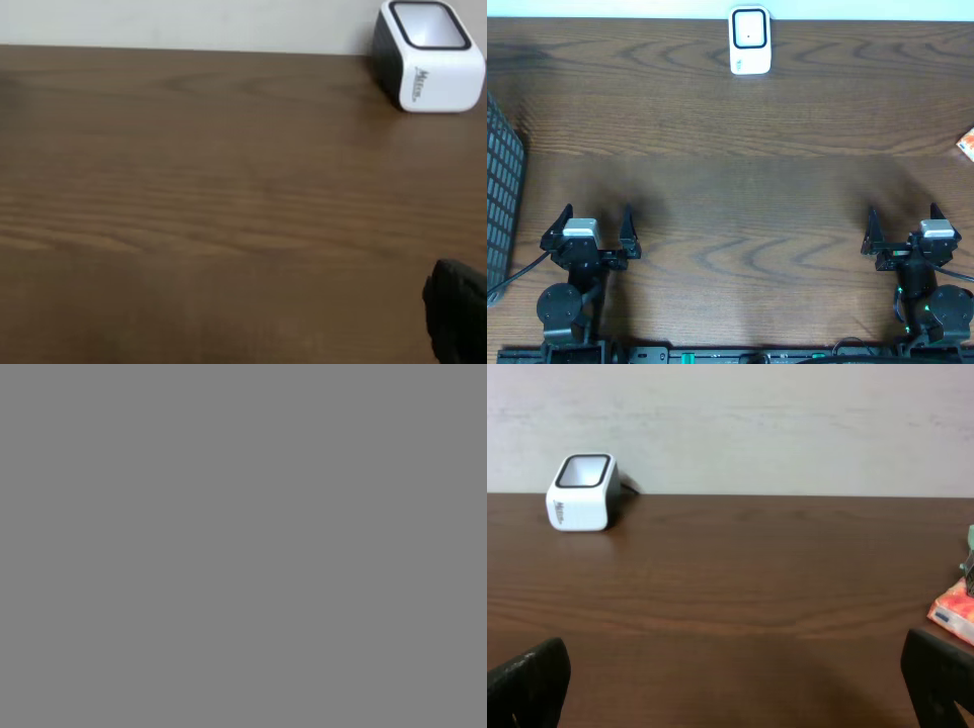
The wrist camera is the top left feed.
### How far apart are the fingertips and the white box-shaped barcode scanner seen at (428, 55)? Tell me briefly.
Around 44.5cm, I'd say.

